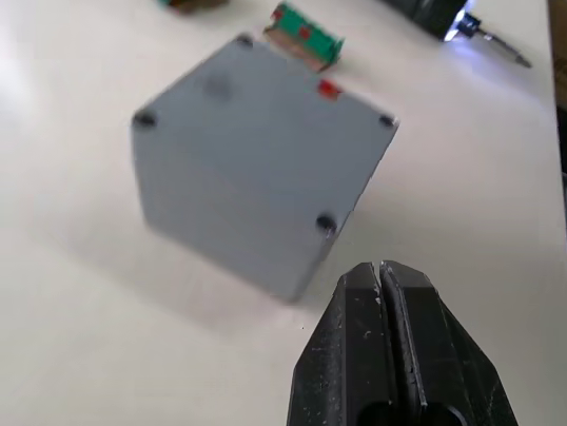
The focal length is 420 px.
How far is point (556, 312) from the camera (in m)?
0.230
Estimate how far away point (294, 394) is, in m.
0.063
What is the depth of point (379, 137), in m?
0.168
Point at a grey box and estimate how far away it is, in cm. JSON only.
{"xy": [256, 157], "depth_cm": 14.3}
